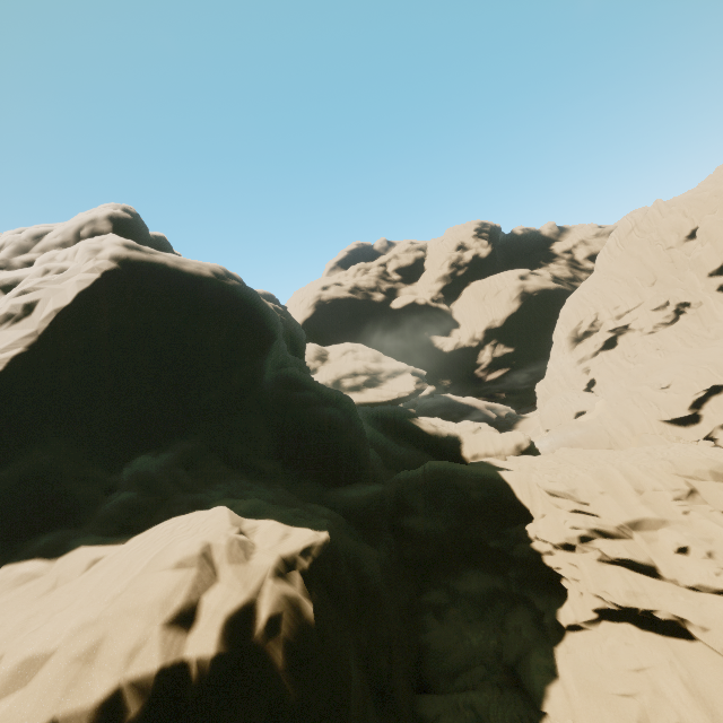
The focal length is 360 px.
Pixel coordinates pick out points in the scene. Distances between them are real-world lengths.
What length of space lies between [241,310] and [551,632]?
22294mm

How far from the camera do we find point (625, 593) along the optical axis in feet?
35.0

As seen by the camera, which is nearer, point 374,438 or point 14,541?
point 14,541

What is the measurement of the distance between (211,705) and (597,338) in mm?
73203

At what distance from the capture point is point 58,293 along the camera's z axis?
17.8 meters

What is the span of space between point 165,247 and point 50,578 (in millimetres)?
38771

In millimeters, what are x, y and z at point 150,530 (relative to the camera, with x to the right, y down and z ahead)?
(-6215, 4982, 10664)

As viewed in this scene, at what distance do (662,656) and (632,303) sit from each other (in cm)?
6357

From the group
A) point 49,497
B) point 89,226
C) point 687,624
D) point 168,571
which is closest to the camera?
point 168,571

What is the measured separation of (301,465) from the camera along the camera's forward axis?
2067 cm

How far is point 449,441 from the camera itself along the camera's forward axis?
3734 centimetres

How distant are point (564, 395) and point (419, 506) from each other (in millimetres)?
55752

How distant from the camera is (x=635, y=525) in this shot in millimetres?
12422

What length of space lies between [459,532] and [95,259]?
81.4 feet

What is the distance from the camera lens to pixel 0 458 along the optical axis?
12422 mm

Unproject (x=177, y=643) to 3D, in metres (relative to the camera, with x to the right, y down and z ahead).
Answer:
(-3.68, 5.65, 7.25)

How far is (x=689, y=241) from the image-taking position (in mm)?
54969

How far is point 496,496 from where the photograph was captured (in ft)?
55.8

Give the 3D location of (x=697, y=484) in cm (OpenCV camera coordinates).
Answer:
(1234, 450, 1327)

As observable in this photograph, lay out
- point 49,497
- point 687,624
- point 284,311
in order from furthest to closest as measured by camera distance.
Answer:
1. point 284,311
2. point 49,497
3. point 687,624

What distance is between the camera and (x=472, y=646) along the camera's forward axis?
12039 millimetres

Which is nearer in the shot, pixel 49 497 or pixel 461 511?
pixel 49 497

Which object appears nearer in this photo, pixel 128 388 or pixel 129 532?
pixel 129 532
